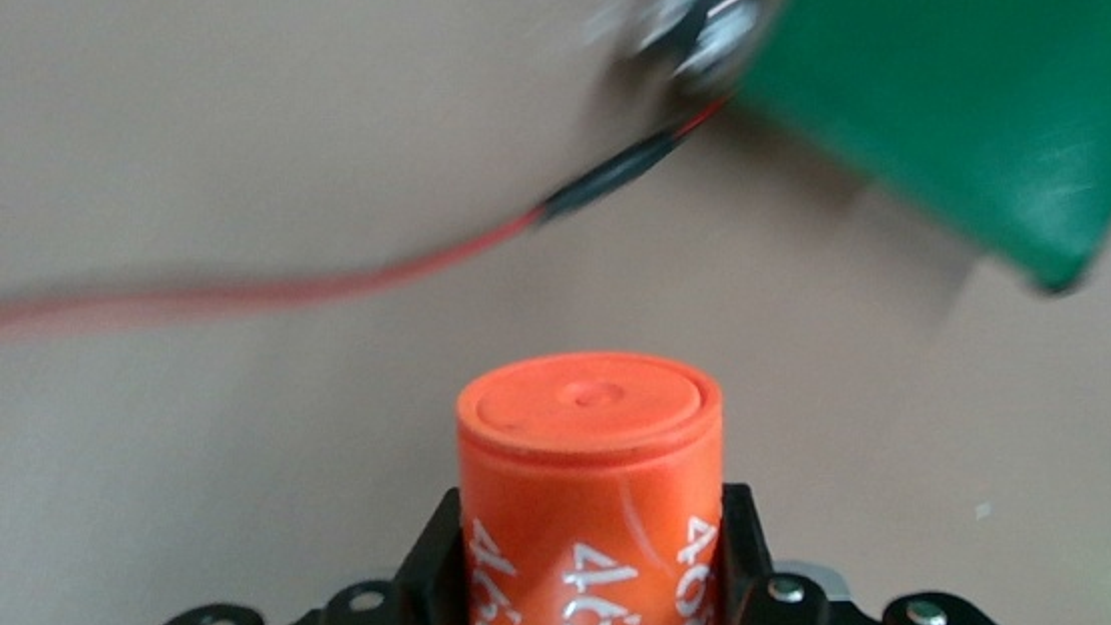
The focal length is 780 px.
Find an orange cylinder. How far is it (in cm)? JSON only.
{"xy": [590, 453], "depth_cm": 11.3}
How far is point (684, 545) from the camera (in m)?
0.122
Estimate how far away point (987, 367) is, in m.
0.360
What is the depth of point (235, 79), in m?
0.238
